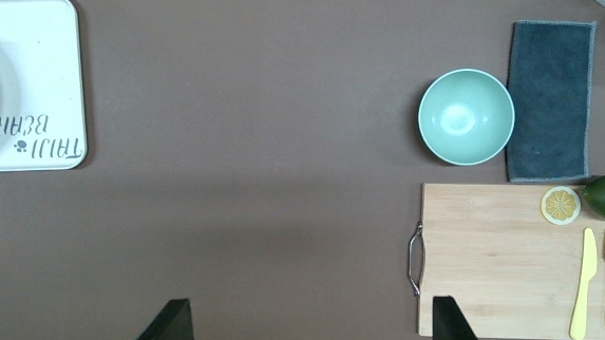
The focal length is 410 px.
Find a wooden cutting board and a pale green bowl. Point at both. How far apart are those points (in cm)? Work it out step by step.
Wooden cutting board: at (507, 259), depth ≈ 61.4 cm
Pale green bowl: at (468, 115), depth ≈ 59.8 cm
Gap in the image plane ≈ 22.4 cm
Depth gap = 61.4 - 59.8 = 1.6 cm
Distance = sqrt(gap in the image plane^2 + depth gap^2) = sqrt(22.4^2 + 1.6^2) = 22.5 cm
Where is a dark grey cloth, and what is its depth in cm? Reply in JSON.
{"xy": [549, 100], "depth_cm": 60.4}
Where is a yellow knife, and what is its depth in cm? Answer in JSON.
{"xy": [582, 281], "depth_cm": 61.2}
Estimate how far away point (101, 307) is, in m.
0.639
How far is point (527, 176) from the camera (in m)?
0.611
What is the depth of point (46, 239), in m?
0.634
